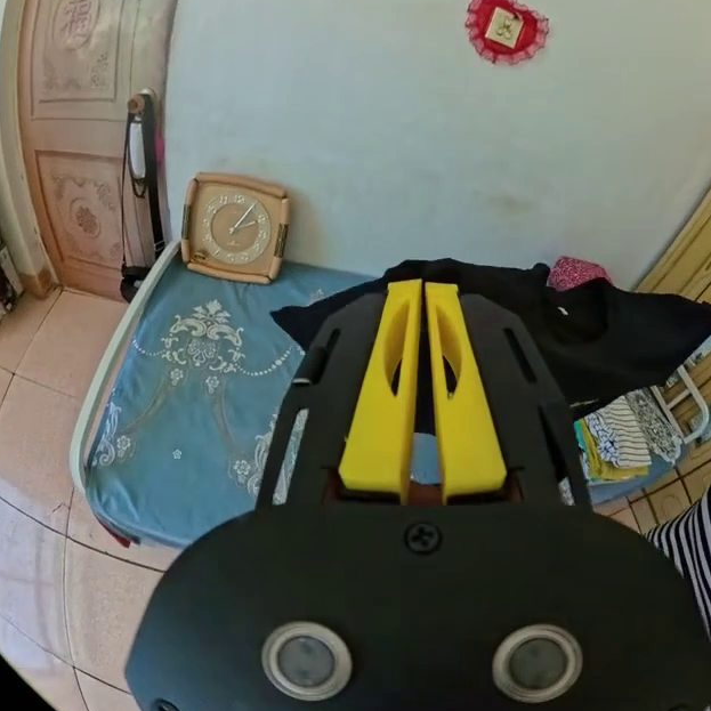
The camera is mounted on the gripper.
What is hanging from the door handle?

A black strap or bag

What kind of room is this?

It looks like a bedroom with a tiled floor and a bed against a pale wall.

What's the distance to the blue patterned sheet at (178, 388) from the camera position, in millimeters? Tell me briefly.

The depth is 878 millimeters.

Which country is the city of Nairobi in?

Kenya

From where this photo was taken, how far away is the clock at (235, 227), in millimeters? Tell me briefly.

The clock at (235, 227) sits about 1058 millimeters away.

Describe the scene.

A black gripper with yellow fingers is held over a bed with a blue patterned cover. A square clock leans against the wall on the bed, and a black shirt and some folded fabrics lie on the right. A carved door is on the left, and a red frilly decoration hangs on the wall.

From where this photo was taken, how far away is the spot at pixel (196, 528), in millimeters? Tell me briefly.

It's roughly 687 millimeters from the lens.

